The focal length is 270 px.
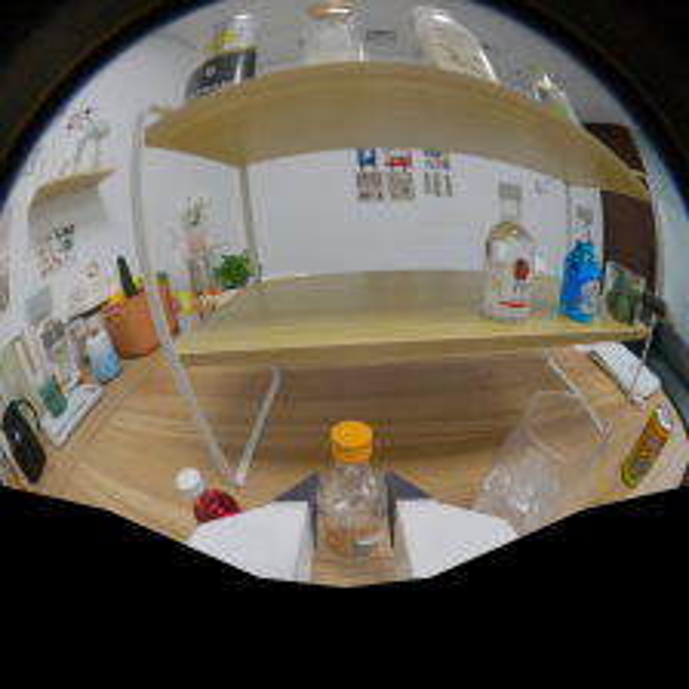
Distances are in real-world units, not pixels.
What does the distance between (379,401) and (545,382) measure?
0.27m

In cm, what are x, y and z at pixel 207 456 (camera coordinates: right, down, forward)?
(-16.3, 13.1, 27.0)

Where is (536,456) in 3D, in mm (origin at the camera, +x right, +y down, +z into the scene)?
(92, 53, 96)

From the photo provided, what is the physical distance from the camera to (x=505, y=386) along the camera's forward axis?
0.34m

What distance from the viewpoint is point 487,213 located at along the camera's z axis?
1650mm

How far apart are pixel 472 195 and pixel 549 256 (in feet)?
3.00

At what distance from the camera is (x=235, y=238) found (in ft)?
5.83

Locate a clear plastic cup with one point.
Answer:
[530, 453]

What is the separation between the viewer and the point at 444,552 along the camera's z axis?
2.12 inches

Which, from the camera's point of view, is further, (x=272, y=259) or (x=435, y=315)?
(x=272, y=259)

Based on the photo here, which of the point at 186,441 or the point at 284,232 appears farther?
the point at 284,232

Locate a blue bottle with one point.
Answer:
[579, 284]

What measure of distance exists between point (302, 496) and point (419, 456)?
0.639 feet

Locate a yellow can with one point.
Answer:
(647, 447)

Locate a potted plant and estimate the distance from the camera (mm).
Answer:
(136, 321), 486 mm

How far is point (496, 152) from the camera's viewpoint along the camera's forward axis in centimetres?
20.0

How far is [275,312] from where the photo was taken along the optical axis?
0.703 feet

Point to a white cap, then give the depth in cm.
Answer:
[189, 481], 13.4 cm

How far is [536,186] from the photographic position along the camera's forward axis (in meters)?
1.46

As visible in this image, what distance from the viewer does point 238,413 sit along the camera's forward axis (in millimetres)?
342

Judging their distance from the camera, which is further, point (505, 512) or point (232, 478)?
point (232, 478)

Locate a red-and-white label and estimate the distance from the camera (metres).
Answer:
(509, 272), 0.145 metres

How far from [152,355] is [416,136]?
2.219 ft
